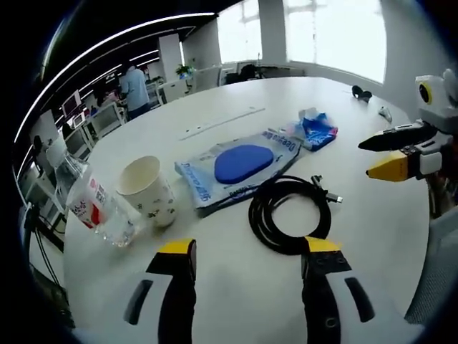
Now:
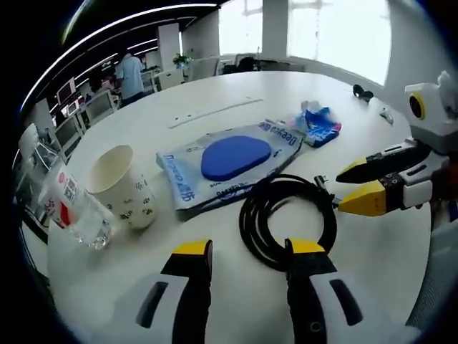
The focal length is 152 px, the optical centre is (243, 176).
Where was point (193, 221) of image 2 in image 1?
[210, 218]
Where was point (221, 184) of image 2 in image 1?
[232, 186]
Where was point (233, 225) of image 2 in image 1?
[244, 219]
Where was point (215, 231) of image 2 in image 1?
[228, 224]
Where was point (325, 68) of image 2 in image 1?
[325, 70]
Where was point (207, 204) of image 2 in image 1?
[222, 203]
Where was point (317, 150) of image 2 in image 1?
[314, 153]
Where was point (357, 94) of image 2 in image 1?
[356, 95]
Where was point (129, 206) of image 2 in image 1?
[156, 206]
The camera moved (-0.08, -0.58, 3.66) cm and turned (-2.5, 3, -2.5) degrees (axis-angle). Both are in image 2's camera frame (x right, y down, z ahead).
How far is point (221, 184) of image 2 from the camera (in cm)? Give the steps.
Match in image 1: (232, 186)
Lens distortion: small
Corrected for the turn = (232, 186) rotated by (2.5, -3, 2.5) degrees = (224, 179)
Disparity in y = 179 - 184 = -5 px, too small to triangulate
Depth by eye: about 18.0 cm
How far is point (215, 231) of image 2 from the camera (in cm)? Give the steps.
Match in image 1: (228, 224)
Lens distortion: small
Corrected for the turn = (228, 224) rotated by (2.5, -3, 2.5) degrees = (218, 216)
Disparity in y = 216 - 231 = -15 px
Pixels from centre = 216 - 176 = 40 px
Depth = (focal length * move down - pixels from centre * move ahead) / disparity = (152 * (-0.58) - 40 * 3.66) / (-15) = (-88.16 - 146.4) / (-15) = -234.56 / (-15) = 15.6 cm
